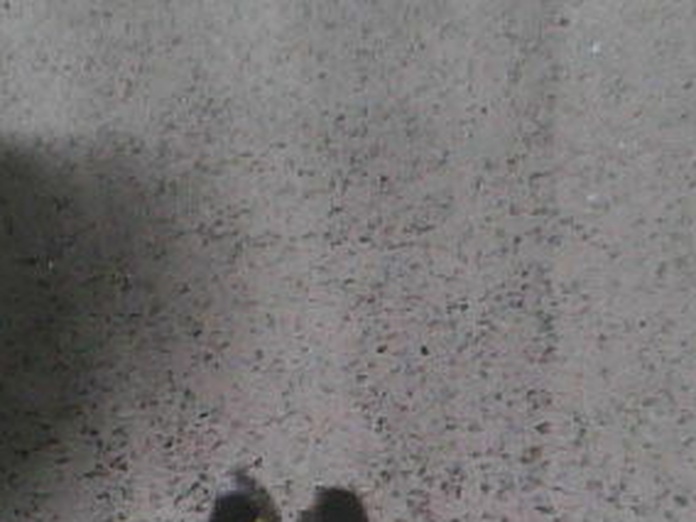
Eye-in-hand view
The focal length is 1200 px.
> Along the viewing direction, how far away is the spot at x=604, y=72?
Depth: 0.412 meters.
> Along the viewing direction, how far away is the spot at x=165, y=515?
Depth: 0.282 meters.
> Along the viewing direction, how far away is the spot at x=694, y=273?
Depth: 0.332 meters.
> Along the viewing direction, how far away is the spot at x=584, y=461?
Depth: 0.286 meters.
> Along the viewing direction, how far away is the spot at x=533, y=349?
Depth: 0.315 meters.
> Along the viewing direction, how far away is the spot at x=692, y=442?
Depth: 0.288 meters.
